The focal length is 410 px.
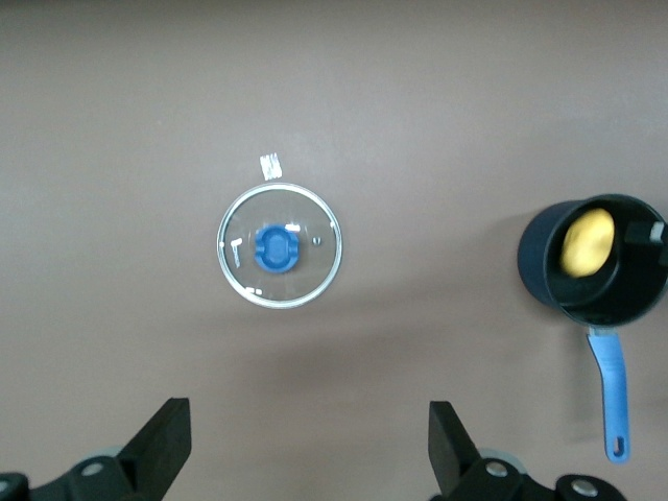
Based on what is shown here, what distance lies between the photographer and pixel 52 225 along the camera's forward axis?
1.783 feet

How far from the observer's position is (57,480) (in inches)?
4.12

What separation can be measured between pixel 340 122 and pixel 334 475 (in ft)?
1.665

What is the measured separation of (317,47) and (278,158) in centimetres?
15.6

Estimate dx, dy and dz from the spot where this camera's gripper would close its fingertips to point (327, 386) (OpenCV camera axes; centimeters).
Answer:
(-0.4, 12.7, 41.7)

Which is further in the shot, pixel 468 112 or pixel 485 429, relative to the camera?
pixel 485 429

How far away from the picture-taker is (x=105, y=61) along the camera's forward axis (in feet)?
1.728

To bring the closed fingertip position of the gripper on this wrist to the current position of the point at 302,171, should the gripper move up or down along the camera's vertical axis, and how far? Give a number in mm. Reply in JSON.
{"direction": "up", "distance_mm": 176}

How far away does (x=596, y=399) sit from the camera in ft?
1.977

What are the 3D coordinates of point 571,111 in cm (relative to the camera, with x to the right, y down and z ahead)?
(32.7, -20.1, 56.0)

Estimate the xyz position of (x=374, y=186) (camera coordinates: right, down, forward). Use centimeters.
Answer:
(5.1, -9.5, 55.8)

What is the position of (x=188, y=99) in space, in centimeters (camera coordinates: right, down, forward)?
(-19.8, -20.7, 53.6)

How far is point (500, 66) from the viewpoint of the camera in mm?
550

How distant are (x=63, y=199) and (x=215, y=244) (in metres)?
0.212

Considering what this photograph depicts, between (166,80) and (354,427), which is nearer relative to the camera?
(166,80)

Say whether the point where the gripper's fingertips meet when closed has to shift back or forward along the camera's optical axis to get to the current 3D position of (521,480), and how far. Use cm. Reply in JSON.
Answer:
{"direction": "back", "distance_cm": 6.4}

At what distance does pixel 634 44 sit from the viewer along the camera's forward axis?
555 millimetres

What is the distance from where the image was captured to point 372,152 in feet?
1.815

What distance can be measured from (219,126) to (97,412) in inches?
17.23

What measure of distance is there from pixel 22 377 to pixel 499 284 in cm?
68.6

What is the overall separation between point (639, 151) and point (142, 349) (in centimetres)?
75.6

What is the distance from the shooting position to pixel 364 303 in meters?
0.573

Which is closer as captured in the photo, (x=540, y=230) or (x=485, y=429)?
(x=540, y=230)

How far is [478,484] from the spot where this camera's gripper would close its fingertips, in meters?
0.081

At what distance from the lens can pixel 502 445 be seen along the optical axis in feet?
1.974
